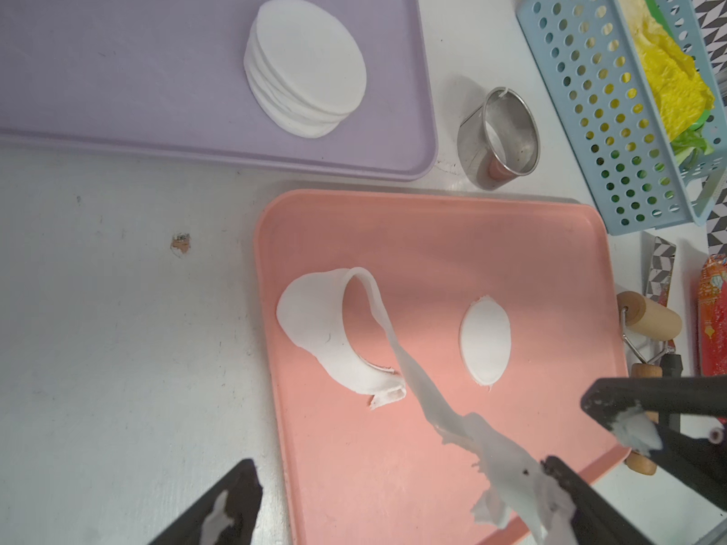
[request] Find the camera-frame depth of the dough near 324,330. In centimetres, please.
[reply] About 20.9 cm
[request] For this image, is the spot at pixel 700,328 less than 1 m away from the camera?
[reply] Yes
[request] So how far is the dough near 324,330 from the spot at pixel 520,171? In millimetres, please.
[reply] About 234 mm
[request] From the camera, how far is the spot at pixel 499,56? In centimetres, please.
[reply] About 34.0 cm
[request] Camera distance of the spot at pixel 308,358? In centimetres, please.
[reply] About 20.3 cm
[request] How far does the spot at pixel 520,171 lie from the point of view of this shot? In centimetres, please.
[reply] About 29.1 cm
